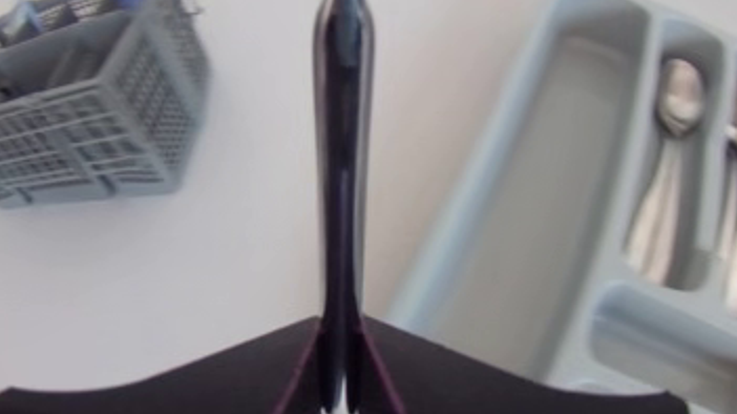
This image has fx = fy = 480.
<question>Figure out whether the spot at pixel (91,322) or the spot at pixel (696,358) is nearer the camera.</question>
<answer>The spot at pixel (696,358).</answer>
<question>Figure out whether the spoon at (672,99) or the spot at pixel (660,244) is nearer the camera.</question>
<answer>The spot at pixel (660,244).</answer>
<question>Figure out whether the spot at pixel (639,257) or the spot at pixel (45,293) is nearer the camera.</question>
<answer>The spot at pixel (639,257).</answer>
